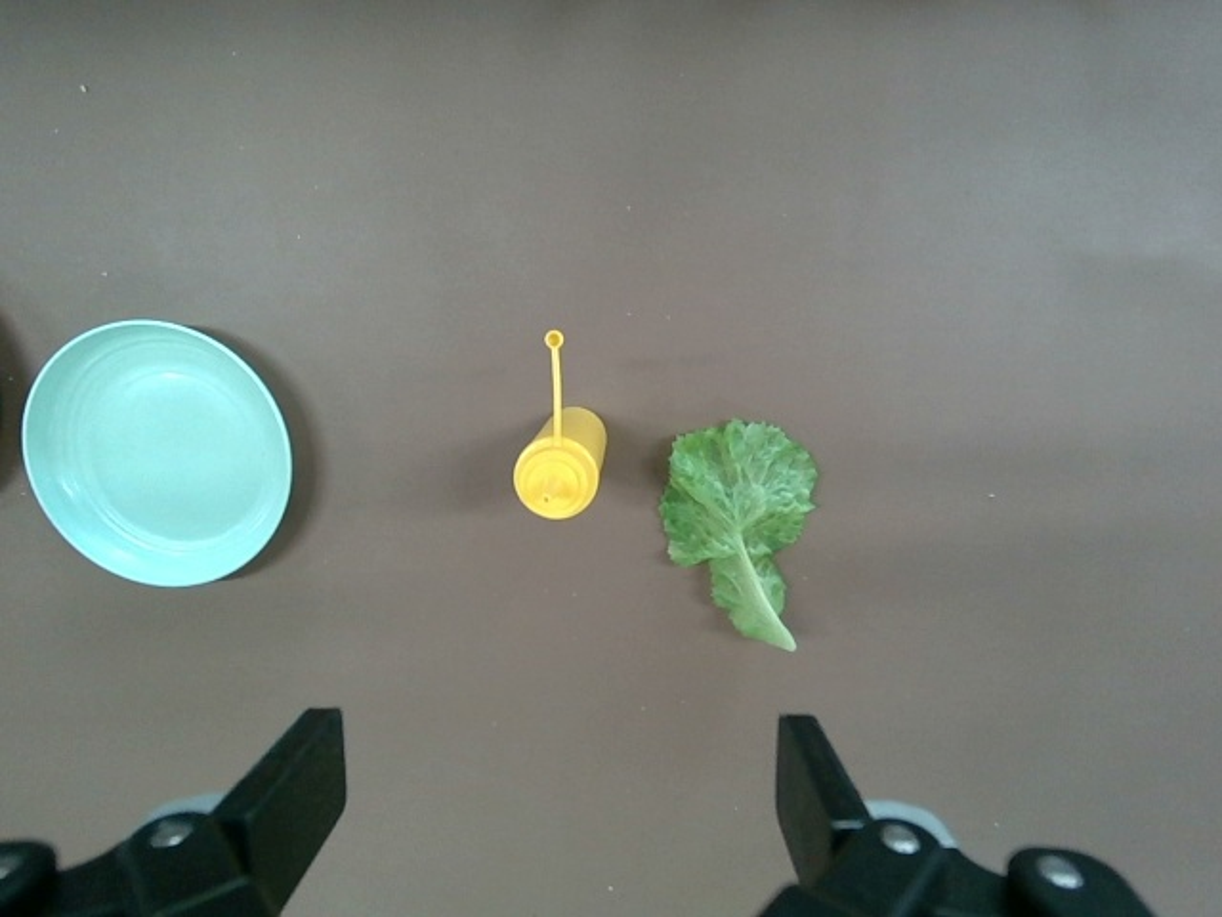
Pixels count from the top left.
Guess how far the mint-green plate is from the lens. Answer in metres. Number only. 0.555
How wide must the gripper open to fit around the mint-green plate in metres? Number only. 0.200
